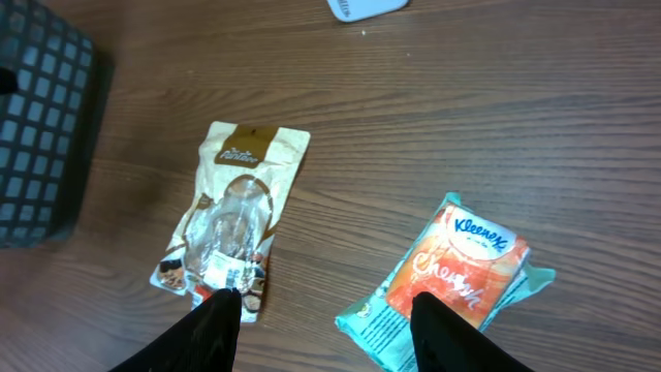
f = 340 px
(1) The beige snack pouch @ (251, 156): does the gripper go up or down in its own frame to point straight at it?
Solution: down
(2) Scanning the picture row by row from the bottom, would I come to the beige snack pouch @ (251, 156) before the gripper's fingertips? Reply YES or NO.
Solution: NO
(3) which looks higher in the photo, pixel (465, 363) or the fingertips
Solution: the fingertips
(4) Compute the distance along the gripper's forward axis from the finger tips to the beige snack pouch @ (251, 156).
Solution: 30.9 cm
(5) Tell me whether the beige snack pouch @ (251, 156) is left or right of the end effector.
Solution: left
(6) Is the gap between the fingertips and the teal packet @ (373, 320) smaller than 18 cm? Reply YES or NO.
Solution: YES
